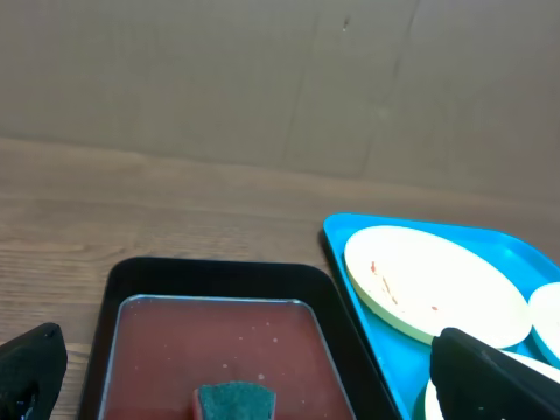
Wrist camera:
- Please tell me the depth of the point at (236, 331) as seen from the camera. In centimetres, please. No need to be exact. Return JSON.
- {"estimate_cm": 31}
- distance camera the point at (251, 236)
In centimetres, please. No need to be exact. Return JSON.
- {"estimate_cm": 44}
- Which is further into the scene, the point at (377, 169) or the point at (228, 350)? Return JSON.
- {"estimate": "point at (377, 169)"}
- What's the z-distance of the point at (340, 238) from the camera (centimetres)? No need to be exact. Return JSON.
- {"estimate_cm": 48}
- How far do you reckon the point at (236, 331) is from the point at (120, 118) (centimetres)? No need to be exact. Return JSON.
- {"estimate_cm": 39}
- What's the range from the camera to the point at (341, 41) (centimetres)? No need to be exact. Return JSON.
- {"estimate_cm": 55}
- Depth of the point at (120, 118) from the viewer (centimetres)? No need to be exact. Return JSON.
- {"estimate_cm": 54}
